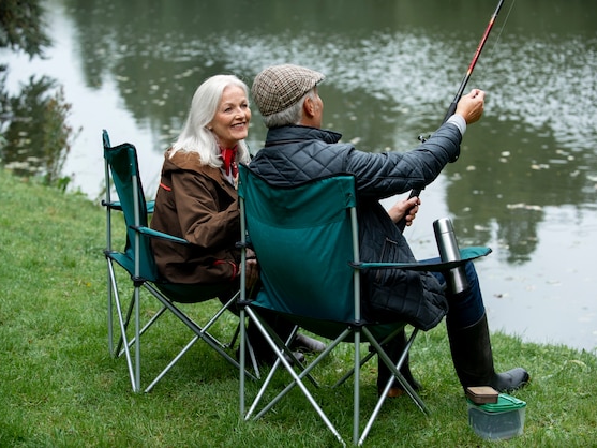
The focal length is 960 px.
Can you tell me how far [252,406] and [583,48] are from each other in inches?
573

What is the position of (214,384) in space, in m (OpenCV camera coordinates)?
(-0.33, 0.64, 3.82)

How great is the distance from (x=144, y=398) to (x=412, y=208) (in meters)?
1.24

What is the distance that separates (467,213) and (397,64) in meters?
8.49

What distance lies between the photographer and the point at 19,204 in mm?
7174

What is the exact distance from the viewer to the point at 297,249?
313 centimetres

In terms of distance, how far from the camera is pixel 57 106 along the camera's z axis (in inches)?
374

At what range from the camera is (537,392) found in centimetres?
375

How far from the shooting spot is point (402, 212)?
3.46 metres

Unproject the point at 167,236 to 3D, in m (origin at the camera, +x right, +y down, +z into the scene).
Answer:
(-0.48, 0.05, 3.55)

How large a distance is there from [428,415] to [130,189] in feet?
4.57

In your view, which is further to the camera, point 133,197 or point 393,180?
point 133,197

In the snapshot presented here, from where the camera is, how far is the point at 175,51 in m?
19.1

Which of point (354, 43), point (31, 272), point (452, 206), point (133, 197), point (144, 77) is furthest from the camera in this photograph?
point (354, 43)

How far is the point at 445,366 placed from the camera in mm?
4088

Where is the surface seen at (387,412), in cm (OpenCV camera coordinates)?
(32, 69, 351)

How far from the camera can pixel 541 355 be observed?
4511 millimetres

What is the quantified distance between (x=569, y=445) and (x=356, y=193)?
3.59ft

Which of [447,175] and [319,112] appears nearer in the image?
[319,112]

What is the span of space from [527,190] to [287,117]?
6134 mm

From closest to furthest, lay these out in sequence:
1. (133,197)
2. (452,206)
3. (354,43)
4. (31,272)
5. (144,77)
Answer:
(133,197)
(31,272)
(452,206)
(144,77)
(354,43)

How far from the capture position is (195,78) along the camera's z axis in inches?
624

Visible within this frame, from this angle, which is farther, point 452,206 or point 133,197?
point 452,206
